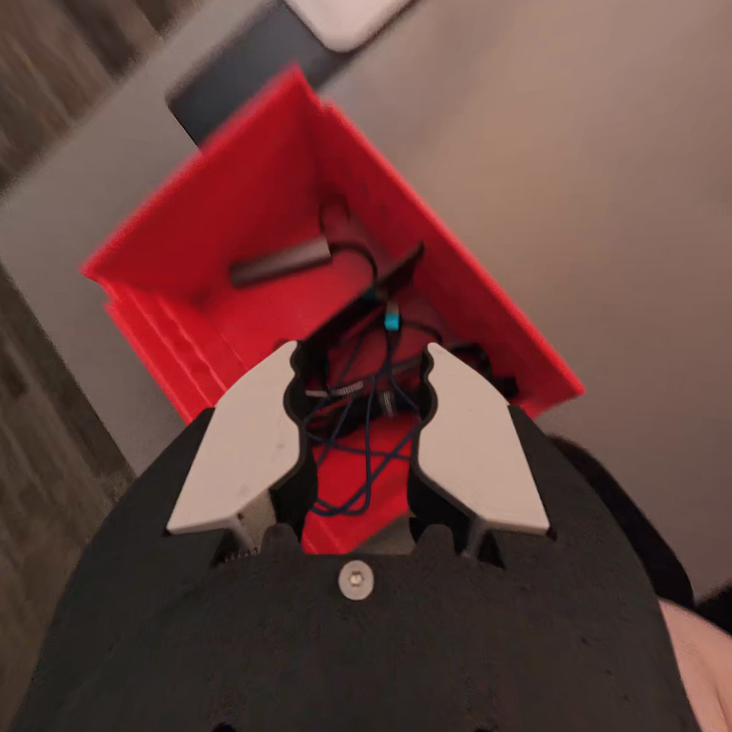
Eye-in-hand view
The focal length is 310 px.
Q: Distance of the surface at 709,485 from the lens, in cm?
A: 25.3 centimeters
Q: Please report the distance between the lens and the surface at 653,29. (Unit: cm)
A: 26.7 centimeters
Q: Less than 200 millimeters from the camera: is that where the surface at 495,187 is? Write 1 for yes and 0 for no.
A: 0
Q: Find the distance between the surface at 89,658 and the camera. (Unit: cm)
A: 4.5 centimeters
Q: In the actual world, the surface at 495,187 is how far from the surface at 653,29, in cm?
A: 18.2 centimeters
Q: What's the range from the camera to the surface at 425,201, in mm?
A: 293 millimeters
